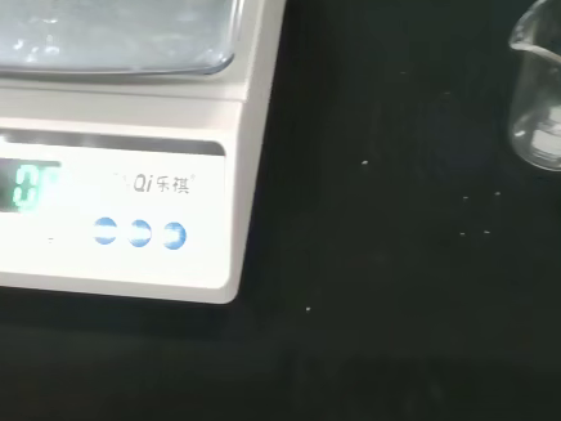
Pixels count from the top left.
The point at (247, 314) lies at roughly 36.8 cm from the camera.
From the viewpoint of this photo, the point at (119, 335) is 36.7 cm away.
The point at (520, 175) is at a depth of 39.5 cm.
